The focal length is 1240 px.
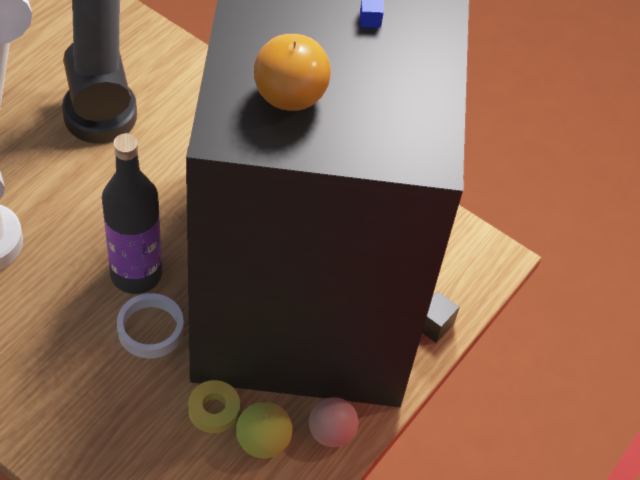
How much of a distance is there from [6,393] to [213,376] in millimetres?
283

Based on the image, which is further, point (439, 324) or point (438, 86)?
point (439, 324)

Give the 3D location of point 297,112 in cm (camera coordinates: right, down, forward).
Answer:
(-2.5, -14.0, 135.9)

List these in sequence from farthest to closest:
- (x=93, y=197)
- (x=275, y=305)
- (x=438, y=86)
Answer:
(x=93, y=197)
(x=275, y=305)
(x=438, y=86)

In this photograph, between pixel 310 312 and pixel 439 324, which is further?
pixel 439 324

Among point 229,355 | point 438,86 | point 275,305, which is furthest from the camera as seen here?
point 229,355

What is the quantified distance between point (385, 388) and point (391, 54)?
1.620ft

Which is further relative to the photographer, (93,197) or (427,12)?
(93,197)

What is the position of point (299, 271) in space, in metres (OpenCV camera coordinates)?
(-0.024, 0.037, 1.471)

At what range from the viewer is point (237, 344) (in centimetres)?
162.6

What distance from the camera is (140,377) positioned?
5.654ft

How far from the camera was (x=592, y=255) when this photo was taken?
3.020 metres

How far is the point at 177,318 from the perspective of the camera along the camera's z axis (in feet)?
5.754

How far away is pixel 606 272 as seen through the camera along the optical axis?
2.995 m

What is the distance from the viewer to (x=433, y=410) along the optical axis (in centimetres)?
274.6

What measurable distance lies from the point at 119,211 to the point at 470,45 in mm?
1941

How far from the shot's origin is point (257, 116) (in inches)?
53.21

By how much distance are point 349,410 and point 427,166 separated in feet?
1.479

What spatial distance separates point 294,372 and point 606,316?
4.714 feet

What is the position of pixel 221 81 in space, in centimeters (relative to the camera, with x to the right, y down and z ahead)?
(-10.9, -17.6, 137.6)

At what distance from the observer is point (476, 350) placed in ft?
9.324

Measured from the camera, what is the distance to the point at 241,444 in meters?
1.639

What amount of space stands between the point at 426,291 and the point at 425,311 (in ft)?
0.148
